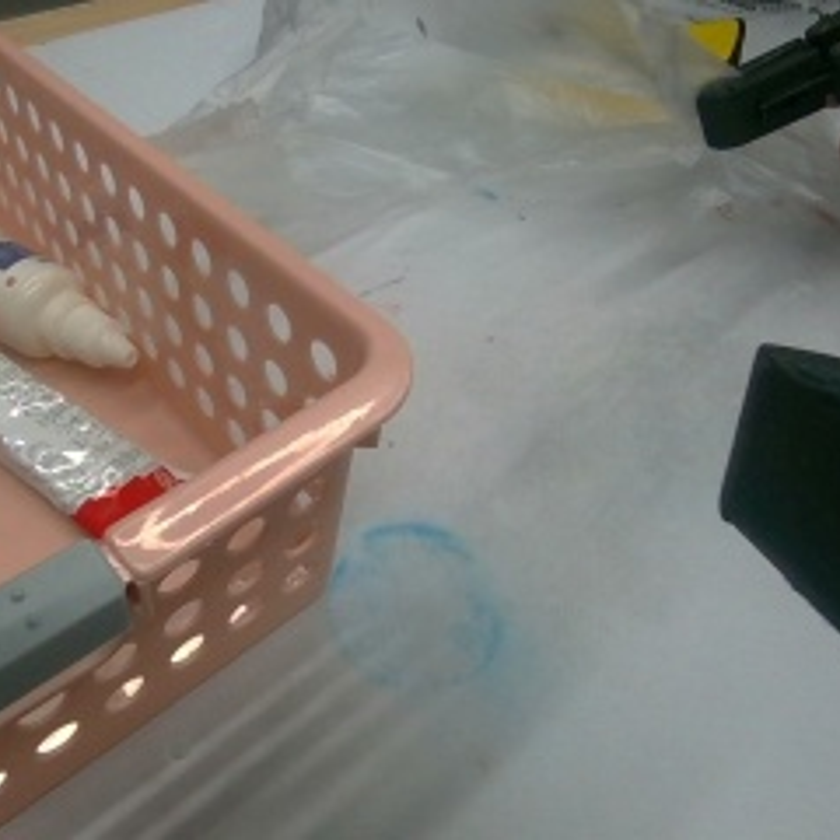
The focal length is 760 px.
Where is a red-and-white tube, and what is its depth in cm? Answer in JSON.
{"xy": [61, 449], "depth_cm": 21.1}
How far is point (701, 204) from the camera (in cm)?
33.3
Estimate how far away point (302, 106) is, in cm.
38.4
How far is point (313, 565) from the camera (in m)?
0.180
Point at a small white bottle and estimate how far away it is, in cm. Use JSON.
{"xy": [5, 288], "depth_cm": 23.3}
